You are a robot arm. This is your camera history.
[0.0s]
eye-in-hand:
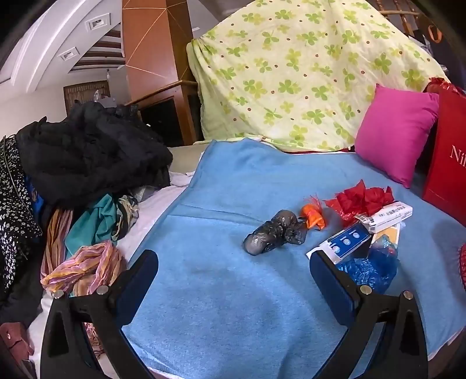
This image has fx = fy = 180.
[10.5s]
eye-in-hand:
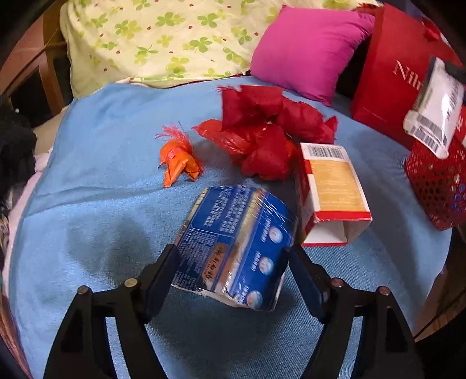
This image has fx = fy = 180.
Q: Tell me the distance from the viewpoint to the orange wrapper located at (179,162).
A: 17.9 cm
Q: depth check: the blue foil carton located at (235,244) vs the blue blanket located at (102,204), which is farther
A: The blue blanket
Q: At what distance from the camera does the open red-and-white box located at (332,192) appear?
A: 11.0 cm
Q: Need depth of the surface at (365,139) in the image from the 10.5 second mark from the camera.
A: 26.4 cm
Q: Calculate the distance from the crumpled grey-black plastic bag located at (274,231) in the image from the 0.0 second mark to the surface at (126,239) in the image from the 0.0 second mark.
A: 38.0 cm
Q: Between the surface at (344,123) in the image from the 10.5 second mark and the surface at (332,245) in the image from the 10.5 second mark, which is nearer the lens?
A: The surface at (332,245) in the image from the 10.5 second mark
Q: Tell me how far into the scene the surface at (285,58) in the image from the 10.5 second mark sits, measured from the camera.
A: 36.0 cm
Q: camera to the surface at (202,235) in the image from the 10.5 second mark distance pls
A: 11.8 cm
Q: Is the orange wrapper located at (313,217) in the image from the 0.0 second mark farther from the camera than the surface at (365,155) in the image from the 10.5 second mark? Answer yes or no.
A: Yes
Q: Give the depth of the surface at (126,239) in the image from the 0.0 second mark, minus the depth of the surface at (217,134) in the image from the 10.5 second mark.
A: 25.5 cm
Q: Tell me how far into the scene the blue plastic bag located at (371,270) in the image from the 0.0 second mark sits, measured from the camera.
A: 15.6 cm
